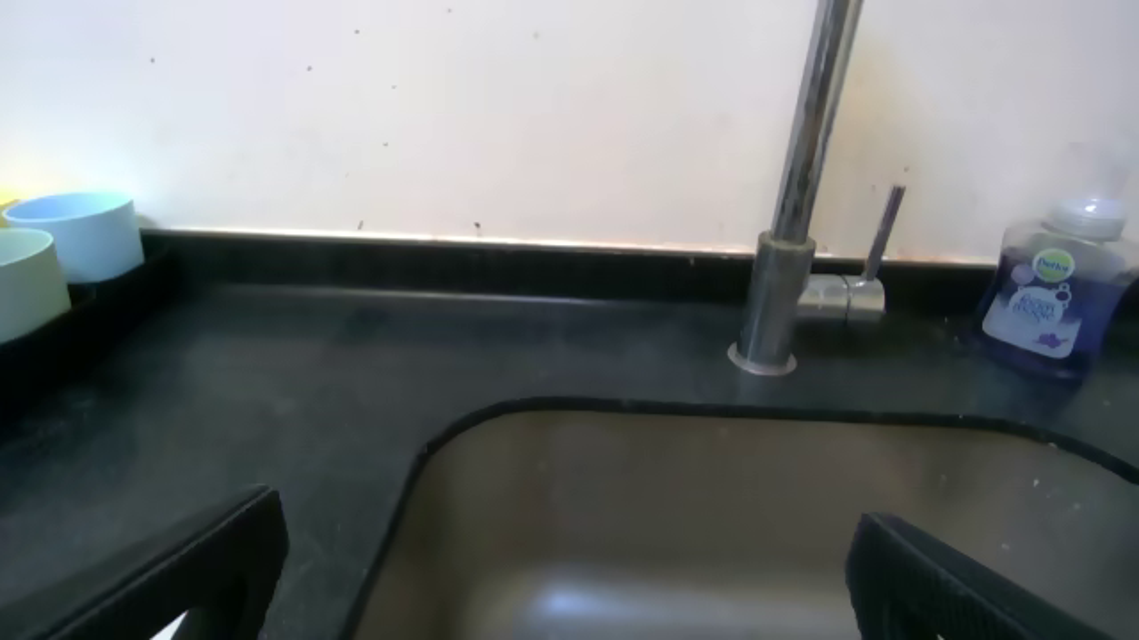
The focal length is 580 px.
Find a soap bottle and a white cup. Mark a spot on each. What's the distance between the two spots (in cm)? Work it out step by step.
Soap bottle: at (1065, 269), depth ≈ 39.5 cm
White cup: at (32, 287), depth ≈ 35.8 cm
Offset in the image plane ≈ 67.1 cm
Depth offset = 39.5 - 35.8 = 3.7 cm
Straight-line distance = sqrt(offset in the image plane^2 + depth offset^2) = sqrt(67.1^2 + 3.7^2) = 67.2 cm
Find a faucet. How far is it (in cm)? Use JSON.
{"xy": [792, 294], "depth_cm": 37.9}
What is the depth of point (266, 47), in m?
0.424
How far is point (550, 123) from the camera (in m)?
0.443
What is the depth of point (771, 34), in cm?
41.2
